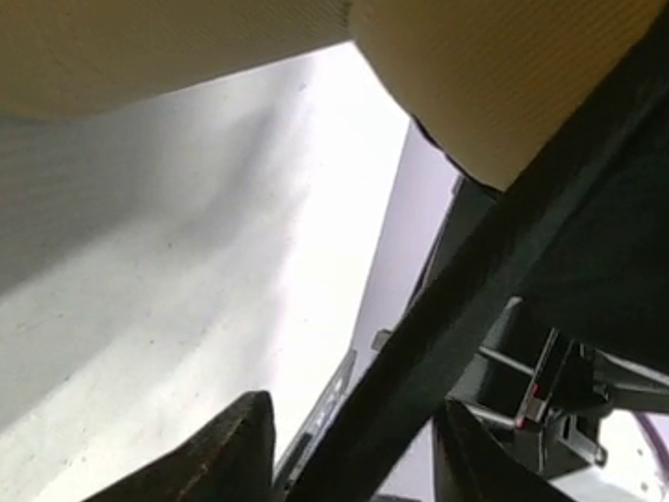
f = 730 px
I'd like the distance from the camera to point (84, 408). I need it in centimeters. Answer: 24.3 cm
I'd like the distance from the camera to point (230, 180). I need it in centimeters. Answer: 31.5 cm
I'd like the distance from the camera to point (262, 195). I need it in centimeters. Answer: 36.2 cm
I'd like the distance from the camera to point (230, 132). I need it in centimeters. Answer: 29.9 cm
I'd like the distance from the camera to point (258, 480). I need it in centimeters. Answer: 12.5 cm
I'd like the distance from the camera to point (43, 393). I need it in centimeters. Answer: 21.5 cm
